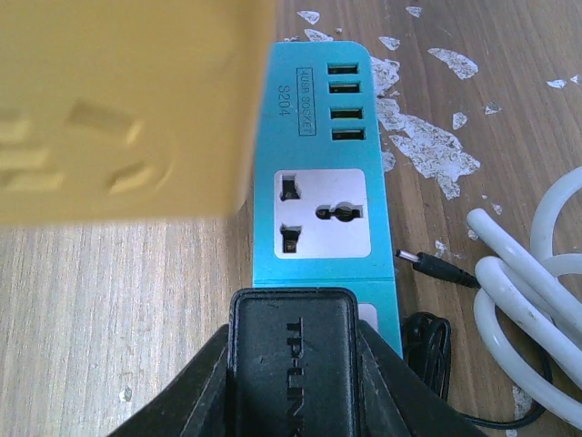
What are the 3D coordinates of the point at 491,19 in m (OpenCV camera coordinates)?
(0.110, -0.111, 0.195)

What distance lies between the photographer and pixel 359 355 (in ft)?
0.23

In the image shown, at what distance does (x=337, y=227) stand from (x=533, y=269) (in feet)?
0.22

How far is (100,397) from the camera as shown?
137 mm

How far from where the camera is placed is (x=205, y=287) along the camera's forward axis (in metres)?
0.15

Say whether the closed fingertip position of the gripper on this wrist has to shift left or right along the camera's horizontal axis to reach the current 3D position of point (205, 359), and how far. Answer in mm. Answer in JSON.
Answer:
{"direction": "left", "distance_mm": 18}

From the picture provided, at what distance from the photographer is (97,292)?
15.0cm

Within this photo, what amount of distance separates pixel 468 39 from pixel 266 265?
0.557 feet

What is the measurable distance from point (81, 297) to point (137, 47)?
142 mm

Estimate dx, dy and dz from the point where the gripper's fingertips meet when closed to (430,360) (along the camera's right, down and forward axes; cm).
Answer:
(5.0, 1.8, 3.3)

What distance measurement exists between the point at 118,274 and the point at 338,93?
0.12 metres

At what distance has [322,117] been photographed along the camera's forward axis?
132 mm

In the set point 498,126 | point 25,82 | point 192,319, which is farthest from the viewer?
point 498,126

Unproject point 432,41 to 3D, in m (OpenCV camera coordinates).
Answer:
(0.076, -0.096, 0.190)

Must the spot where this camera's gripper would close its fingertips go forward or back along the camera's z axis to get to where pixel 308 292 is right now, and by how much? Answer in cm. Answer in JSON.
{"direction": "back", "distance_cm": 2.4}

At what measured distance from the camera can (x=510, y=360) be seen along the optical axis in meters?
0.12

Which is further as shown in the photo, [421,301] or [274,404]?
[421,301]

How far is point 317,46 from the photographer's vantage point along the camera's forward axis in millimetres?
143

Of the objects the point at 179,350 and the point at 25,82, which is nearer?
the point at 25,82

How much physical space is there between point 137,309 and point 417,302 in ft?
0.38

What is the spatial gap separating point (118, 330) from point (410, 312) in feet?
0.39

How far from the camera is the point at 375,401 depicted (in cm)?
6.2

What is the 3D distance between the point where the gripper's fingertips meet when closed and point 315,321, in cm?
2.9

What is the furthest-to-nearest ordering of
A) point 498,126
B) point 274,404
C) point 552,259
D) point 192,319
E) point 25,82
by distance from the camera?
point 498,126 > point 192,319 > point 552,259 > point 274,404 > point 25,82

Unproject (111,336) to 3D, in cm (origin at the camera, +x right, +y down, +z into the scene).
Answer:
(-7.4, 4.7, 14.4)

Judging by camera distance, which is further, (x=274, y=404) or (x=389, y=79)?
(x=389, y=79)

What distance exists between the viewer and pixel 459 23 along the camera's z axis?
0.19 metres
